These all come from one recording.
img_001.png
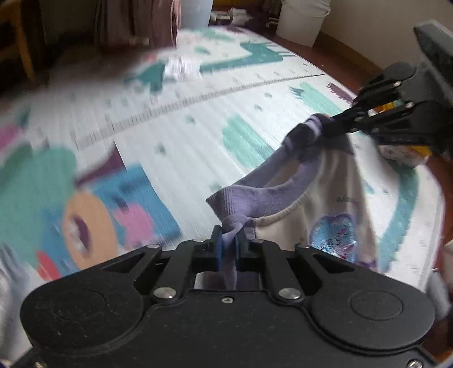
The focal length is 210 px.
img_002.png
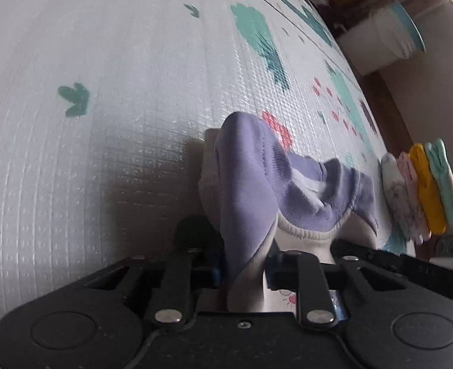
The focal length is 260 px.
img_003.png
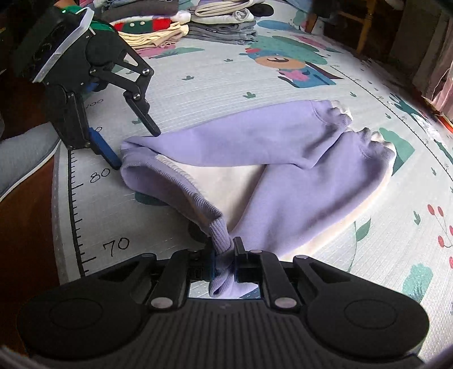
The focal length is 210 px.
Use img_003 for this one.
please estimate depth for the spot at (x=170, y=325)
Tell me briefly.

Depth: 1.8 inches.

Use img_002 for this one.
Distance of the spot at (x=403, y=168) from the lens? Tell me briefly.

Around 21.8 inches.

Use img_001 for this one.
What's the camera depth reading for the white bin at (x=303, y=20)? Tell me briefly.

Roughly 38.9 inches.

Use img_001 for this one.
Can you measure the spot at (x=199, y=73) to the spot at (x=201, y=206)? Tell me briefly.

approx 19.5 inches

